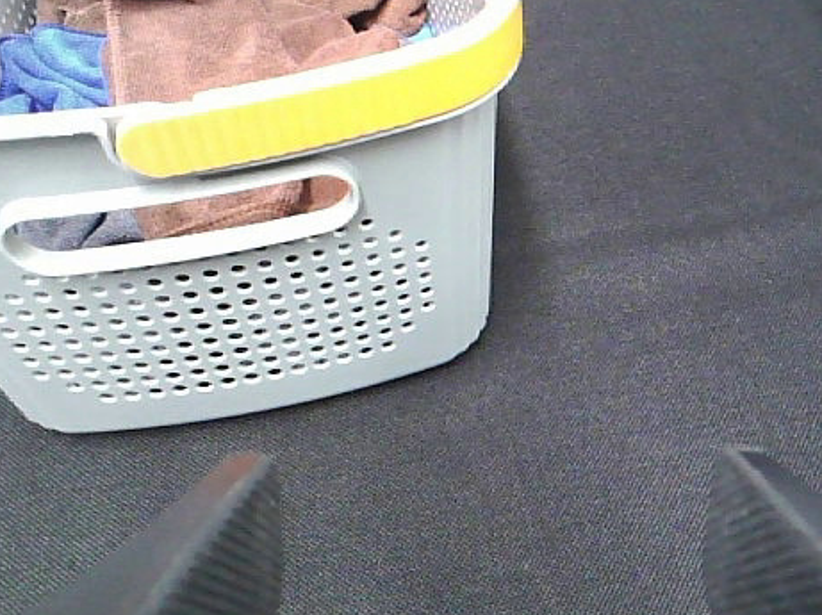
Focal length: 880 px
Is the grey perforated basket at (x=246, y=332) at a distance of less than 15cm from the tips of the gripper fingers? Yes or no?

No.

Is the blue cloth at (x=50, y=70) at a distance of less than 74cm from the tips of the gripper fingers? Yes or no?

Yes.

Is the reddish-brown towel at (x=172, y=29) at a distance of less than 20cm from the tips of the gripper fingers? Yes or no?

No.

